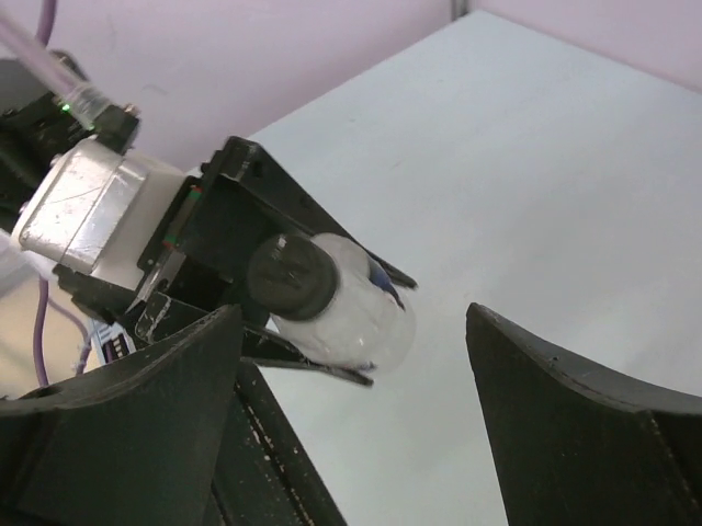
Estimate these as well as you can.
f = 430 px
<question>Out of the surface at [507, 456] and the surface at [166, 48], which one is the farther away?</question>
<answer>surface at [166, 48]</answer>
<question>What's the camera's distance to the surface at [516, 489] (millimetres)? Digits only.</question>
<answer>102</answer>
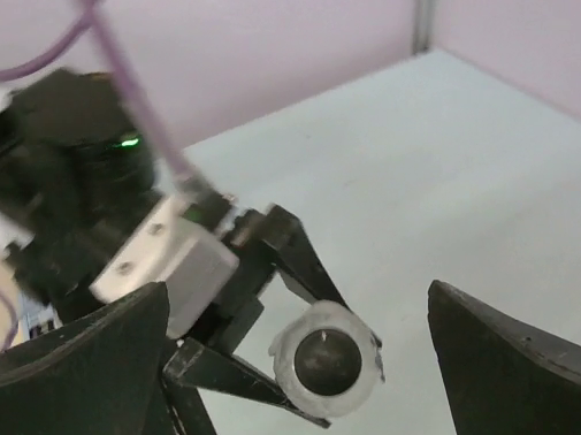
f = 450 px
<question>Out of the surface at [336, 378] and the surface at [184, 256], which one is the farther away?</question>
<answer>surface at [336, 378]</answer>
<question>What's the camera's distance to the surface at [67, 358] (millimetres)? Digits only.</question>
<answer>85</answer>
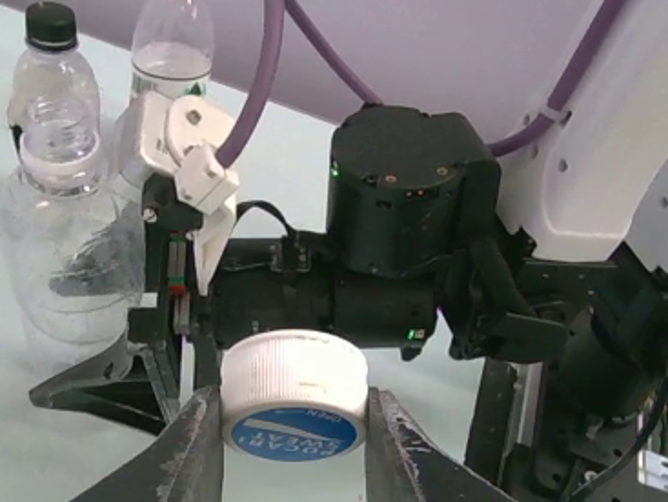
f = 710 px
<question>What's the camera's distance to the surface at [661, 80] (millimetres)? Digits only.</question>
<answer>291</answer>
